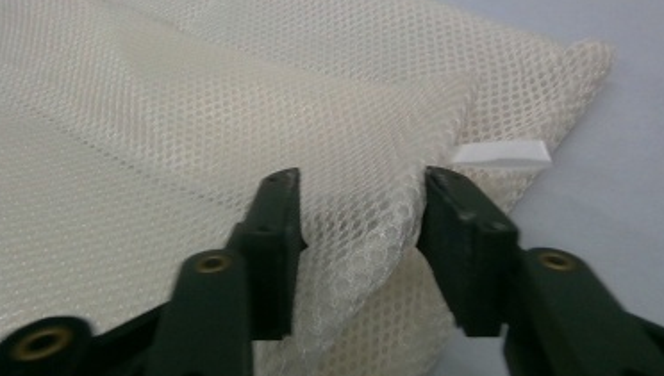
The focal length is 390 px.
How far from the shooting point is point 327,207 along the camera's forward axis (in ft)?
0.437

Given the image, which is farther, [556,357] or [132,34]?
[132,34]

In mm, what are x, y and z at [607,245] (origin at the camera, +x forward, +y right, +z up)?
(132, 96, -20)

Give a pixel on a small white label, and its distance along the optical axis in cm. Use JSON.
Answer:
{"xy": [500, 154], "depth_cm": 12.4}

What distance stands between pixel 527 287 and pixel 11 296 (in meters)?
0.165

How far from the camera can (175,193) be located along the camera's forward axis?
0.168 m

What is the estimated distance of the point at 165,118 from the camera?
0.605 ft

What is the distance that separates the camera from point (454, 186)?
91 mm

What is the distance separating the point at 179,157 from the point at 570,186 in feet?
0.532

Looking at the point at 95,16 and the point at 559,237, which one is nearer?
the point at 559,237

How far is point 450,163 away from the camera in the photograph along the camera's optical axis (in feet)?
0.412

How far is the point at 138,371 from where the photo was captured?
6.1 cm

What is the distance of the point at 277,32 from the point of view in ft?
0.689

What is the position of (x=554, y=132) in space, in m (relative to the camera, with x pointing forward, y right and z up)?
(0.144, 0.084, 0.021)

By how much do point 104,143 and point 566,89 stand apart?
8.06 inches

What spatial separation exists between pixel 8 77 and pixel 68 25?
4.2 centimetres

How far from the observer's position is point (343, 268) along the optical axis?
104mm

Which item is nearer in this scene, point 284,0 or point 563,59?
point 563,59
